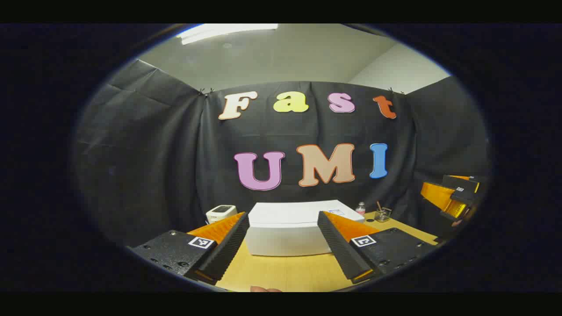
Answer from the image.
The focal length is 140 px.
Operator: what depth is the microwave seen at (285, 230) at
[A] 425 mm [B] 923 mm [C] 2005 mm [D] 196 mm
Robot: [A] 425 mm
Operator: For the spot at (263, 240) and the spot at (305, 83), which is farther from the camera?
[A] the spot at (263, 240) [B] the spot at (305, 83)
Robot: [B] the spot at (305, 83)
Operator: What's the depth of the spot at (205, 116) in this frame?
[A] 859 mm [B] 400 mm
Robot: [A] 859 mm
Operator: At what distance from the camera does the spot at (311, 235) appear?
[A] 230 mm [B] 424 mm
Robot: [B] 424 mm
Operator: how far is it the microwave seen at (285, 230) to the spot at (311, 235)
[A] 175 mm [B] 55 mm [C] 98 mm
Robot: [C] 98 mm
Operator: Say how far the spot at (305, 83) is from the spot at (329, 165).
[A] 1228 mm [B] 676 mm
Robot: [B] 676 mm
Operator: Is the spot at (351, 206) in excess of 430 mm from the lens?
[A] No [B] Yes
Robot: [B] Yes
